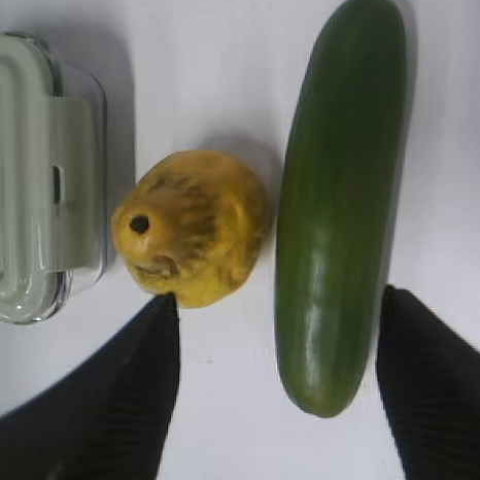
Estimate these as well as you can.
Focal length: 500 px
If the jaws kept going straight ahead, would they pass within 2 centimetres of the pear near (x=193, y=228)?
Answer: no
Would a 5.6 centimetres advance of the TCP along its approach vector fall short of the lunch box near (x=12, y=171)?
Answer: yes
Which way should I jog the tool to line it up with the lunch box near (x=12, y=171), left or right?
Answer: left
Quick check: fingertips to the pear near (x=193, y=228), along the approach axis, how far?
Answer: 7.6 centimetres
